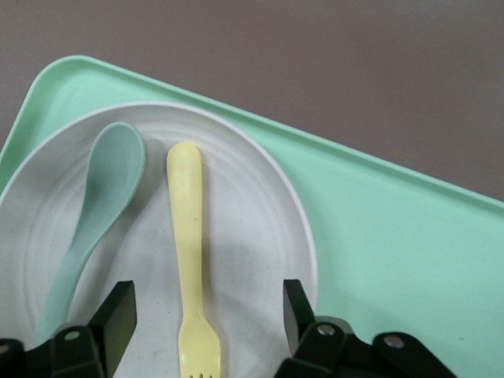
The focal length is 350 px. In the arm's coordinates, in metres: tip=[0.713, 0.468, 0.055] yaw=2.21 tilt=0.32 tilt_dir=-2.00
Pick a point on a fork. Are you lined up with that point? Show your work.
Fork: pixel (198, 343)
Going straight down, the gripper lands at: (225, 281)
Offset right in the picture ≈ -0.014 m
Offset up in the picture ≈ -0.032 m
Picture right, in the arm's axes = (cos(yaw), sin(yaw)) = (cos(2.21), sin(2.21)) = (-0.597, 0.803)
Picture up, in the arm's axes = (-sin(yaw), cos(yaw)) = (-0.803, -0.597)
Move = offset right × picture right + offset up × picture up = -0.014 × (-0.597, 0.803) + (-0.032) × (-0.803, -0.597) = (0.034, 0.008) m
New position = tip + move = (0.713, 0.468) + (0.034, 0.008) = (0.747, 0.476) m
Length of the move = √(0.034² + 0.008²) = 0.035 m
Lined up (within 0.02 m)? 0.035 ≥ 0.02, so no
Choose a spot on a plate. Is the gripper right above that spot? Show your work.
Plate: pixel (259, 246)
Going straight down, the gripper lands at: (225, 281)
Offset right in the picture ≈ 0.021 m
Offset up in the picture ≈ 0.021 m
Picture right, in the arm's axes = (cos(yaw), sin(yaw)) = (cos(2.21), sin(2.21)) = (-0.597, 0.803)
Picture up, in the arm's axes = (-sin(yaw), cos(yaw)) = (-0.803, -0.597)
Move = offset right × picture right + offset up × picture up = 0.021 × (-0.597, 0.803) + 0.021 × (-0.803, -0.597) = (-0.029, 0.004) m
New position = tip + move = (0.713, 0.468) + (-0.029, 0.004) = (0.684, 0.472) m
Length of the move = √((-0.029)² + 0.004²) = 0.029 m
Lined up (within 0.02 m)? 0.029 ≥ 0.02, so no
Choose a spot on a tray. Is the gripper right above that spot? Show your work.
Tray: pixel (418, 252)
Going straight down, the gripper lands at: (225, 281)
Offset right in the picture ≈ 0.111 m
Offset up in the picture ≈ 0.016 m
Picture right, in the arm's axes = (cos(yaw), sin(yaw)) = (cos(2.21), sin(2.21)) = (-0.597, 0.803)
Picture up, in the arm's axes = (-sin(yaw), cos(yaw)) = (-0.803, -0.597)
Move = offset right × picture right + offset up × picture up = 0.111 × (-0.597, 0.803) + 0.016 × (-0.803, -0.597) = (-0.079, 0.080) m
New position = tip + move = (0.713, 0.468) + (-0.079, 0.080) = (0.634, 0.548) m
Length of the move = √((-0.079)² + 0.080²) = 0.112 m
Lined up (within 0.02 m)? 0.112 ≥ 0.02, so no
